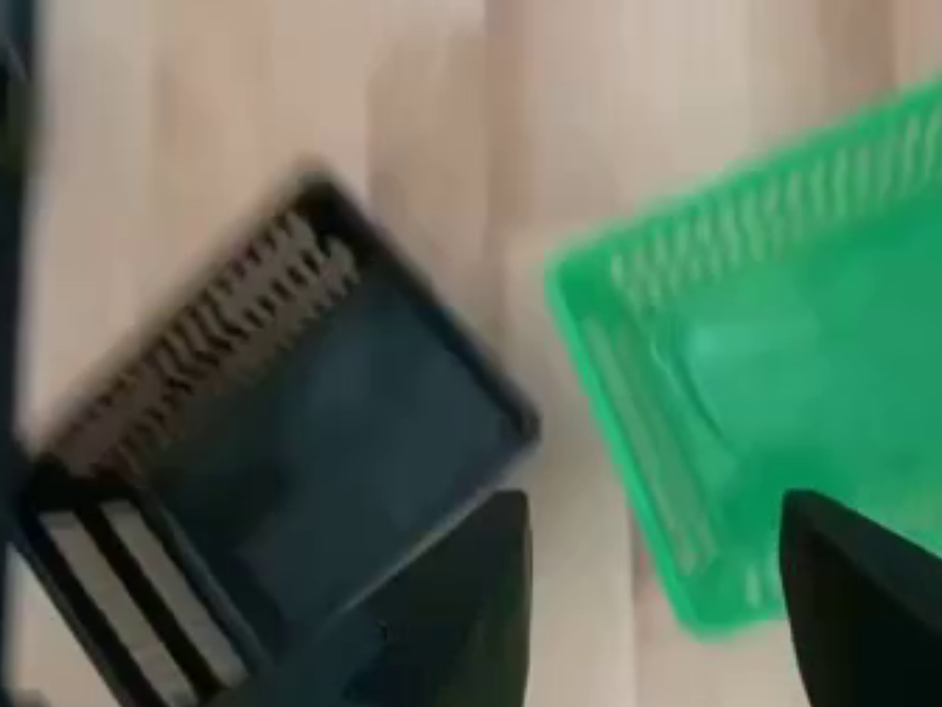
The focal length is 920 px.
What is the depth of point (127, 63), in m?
0.369
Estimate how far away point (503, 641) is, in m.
0.083
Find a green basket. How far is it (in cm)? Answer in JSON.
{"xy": [904, 329], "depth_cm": 29.1}
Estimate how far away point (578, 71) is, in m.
0.326
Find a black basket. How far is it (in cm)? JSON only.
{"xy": [287, 444], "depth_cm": 33.2}
